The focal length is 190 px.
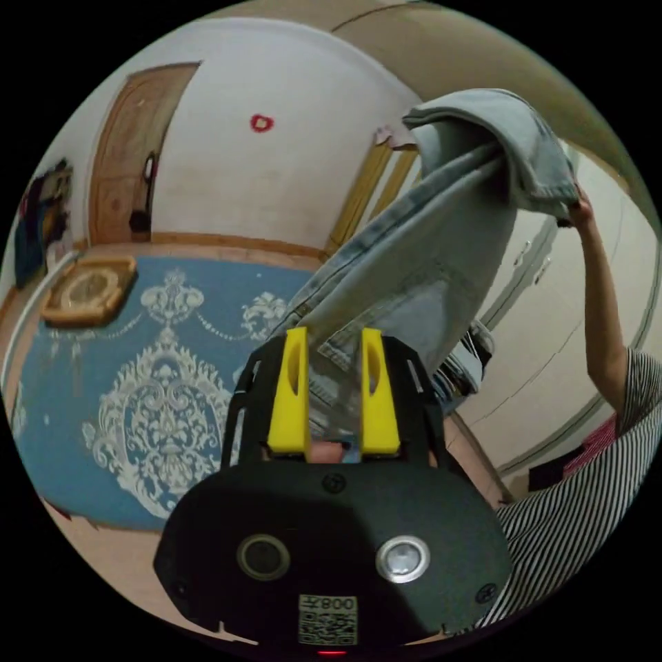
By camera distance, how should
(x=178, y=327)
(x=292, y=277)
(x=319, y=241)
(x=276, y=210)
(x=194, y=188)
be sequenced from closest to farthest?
(x=178, y=327)
(x=292, y=277)
(x=194, y=188)
(x=276, y=210)
(x=319, y=241)

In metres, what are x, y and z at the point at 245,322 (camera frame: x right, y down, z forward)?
(-0.345, -0.062, 0.719)

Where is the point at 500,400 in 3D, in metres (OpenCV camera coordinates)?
(1.526, 0.568, 1.327)

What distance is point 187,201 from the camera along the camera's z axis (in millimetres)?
1715

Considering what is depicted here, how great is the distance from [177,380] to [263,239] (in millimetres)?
2878

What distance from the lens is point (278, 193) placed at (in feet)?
7.446

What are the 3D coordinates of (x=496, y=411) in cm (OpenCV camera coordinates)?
(151.7, 68.2, 135.1)

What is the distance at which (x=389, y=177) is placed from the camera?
210.4cm

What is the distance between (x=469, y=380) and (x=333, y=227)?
322.3 centimetres

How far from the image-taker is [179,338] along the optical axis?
0.530 metres

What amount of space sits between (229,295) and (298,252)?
272.5cm

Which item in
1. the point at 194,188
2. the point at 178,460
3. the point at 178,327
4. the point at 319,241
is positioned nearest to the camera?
the point at 178,460

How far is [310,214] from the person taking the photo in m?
2.739

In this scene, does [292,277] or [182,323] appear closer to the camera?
[182,323]

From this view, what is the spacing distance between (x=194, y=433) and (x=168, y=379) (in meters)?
0.180

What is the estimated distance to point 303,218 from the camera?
274.9 centimetres

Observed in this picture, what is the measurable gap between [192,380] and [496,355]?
2061 mm

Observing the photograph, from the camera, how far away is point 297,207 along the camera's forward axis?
101.17 inches

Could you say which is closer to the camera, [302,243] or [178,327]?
[178,327]

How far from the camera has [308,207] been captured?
263.8 cm

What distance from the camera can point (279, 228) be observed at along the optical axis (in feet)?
8.857

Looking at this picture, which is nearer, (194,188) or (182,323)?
(182,323)

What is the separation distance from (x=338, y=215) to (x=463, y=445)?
369.2cm
